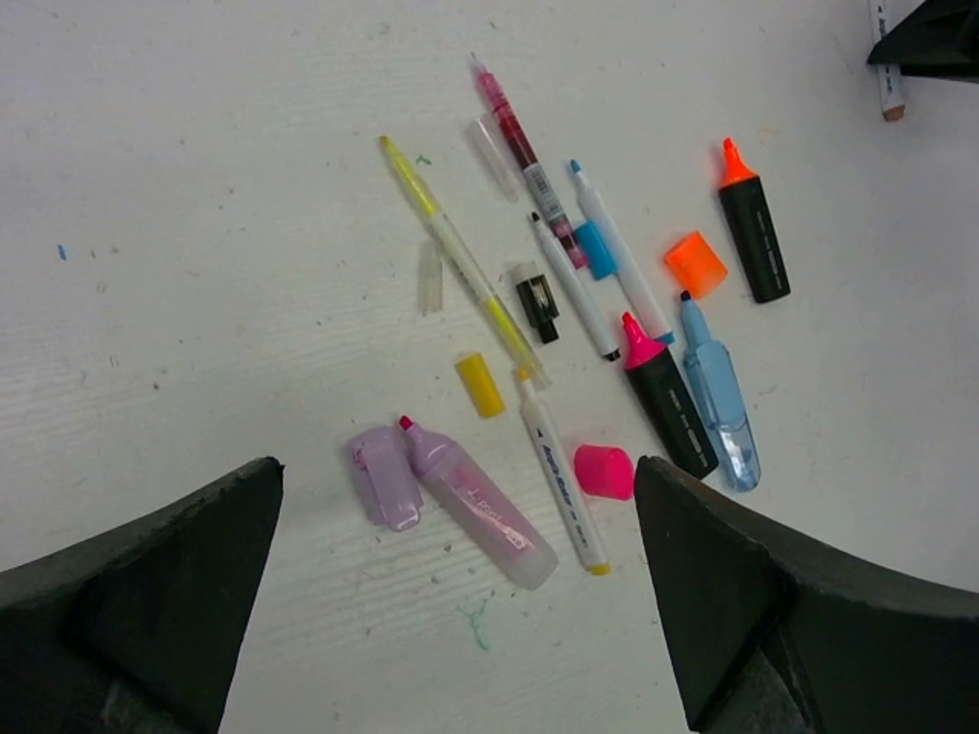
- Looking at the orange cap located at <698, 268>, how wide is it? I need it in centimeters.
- 2.6 cm
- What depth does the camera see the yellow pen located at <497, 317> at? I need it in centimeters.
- 29.2 cm
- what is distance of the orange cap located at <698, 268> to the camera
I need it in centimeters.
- 33.6 cm
